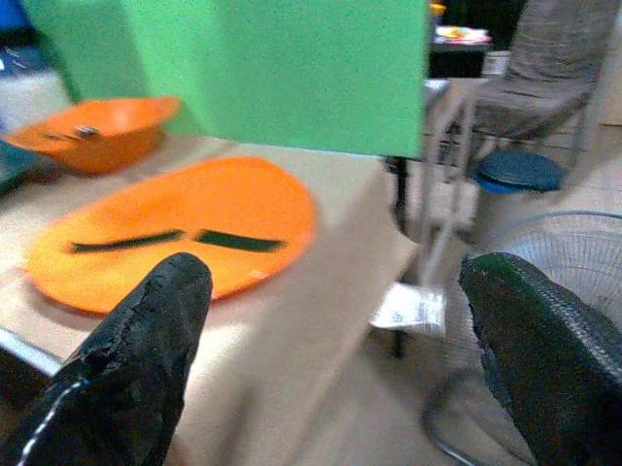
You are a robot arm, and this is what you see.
| more distant: the spot at pixel x=69, y=228 or the spot at pixel x=574, y=299 | The spot at pixel x=69, y=228. |
| the spot at pixel x=72, y=103 z-depth | 0.62 m. |
| camera range to the spot at pixel x=329, y=268 | 0.33 m. |
| closer to camera (the spot at pixel x=466, y=267 vs the spot at pixel x=301, y=63) | The spot at pixel x=466, y=267. |
| viewer distance to the spot at pixel x=143, y=334 | 0.07 m. |
| distance between the spot at pixel x=69, y=228 and the spot at pixel x=143, y=334 | 0.31 m. |
